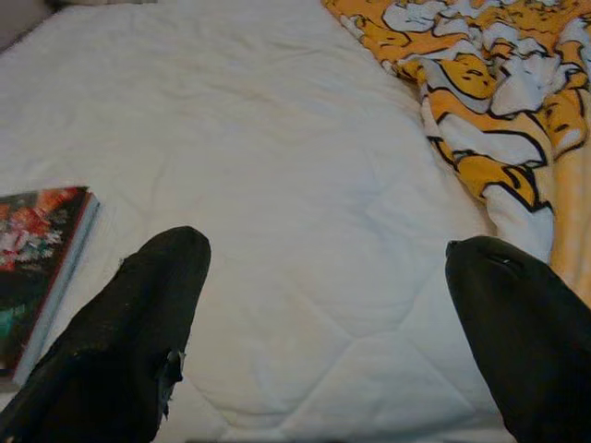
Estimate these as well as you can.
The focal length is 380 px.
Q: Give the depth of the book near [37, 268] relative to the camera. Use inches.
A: 12.9 in
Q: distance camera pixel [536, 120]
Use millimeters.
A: 382 mm
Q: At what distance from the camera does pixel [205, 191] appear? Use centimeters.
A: 41.0 cm
